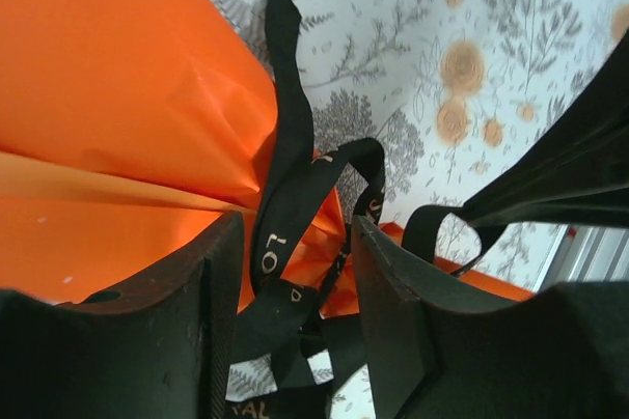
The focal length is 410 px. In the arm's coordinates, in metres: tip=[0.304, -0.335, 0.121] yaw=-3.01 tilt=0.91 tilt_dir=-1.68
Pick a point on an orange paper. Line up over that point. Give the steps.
Orange paper: at (89, 56)
Going straight down, the gripper lands at: (266, 210)
Offset right in the image ≈ -0.078 m
Offset up in the image ≈ 0.068 m
Image right, in the arm's axes = (cos(yaw), sin(yaw)) = (cos(-3.01), sin(-3.01)) = (-0.991, -0.131)
Image up, in the arm's axes = (-sin(yaw), cos(yaw)) = (0.131, -0.991)
Move = offset right × image right + offset up × image up = -0.078 × (-0.991, -0.131) + 0.068 × (0.131, -0.991) = (0.086, -0.057) m
Goal = tip + move = (0.304, -0.335) + (0.086, -0.057) = (0.390, -0.392) m
Length of the move = √(0.086² + (-0.057)²) = 0.103 m
Lined up to begin with (within 0.02 m)? 0.103 ≥ 0.02, so no
